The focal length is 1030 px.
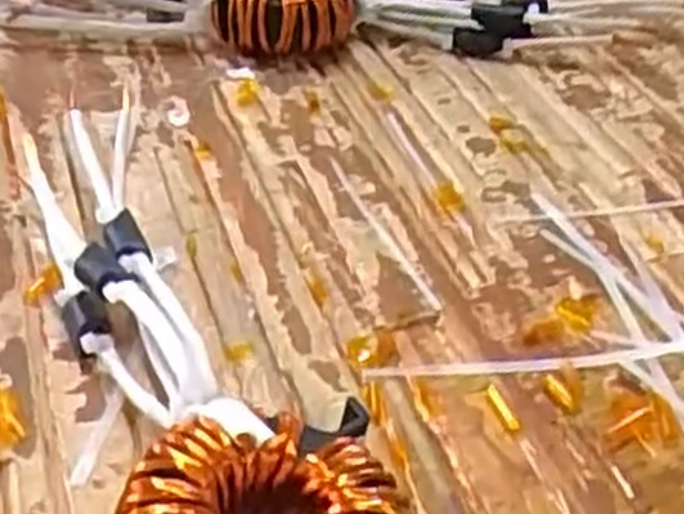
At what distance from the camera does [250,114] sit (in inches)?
22.71

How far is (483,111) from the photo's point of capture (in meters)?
0.59

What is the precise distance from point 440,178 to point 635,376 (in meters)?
0.15

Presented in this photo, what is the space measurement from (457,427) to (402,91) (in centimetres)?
24.9

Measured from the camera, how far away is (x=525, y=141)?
22.61 inches

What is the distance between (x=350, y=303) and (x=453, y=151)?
13.5 centimetres

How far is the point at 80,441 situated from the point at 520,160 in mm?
284

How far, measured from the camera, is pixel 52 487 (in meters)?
0.38

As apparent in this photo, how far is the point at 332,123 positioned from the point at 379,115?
0.094 ft

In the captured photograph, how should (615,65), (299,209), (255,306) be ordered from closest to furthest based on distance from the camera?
(255,306) < (299,209) < (615,65)

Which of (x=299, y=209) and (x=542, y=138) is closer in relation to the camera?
(x=299, y=209)

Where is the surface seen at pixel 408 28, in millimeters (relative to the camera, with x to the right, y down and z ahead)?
(42, -145, 647)

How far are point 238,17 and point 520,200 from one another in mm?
201

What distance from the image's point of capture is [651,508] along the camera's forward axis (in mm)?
390

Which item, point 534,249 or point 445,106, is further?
point 445,106

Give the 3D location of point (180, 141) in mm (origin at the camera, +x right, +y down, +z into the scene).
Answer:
(-87, -62, 549)

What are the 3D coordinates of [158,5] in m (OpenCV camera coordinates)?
(-0.115, -0.158, 0.633)

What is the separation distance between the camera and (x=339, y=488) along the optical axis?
343 millimetres

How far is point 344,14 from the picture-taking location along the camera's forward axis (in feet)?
2.06

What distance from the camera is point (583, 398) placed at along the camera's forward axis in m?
0.43

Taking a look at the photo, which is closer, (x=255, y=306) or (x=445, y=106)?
(x=255, y=306)

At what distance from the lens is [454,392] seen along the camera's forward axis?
43.0cm

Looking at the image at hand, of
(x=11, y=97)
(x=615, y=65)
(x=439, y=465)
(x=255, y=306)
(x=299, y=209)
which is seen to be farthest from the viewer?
(x=615, y=65)
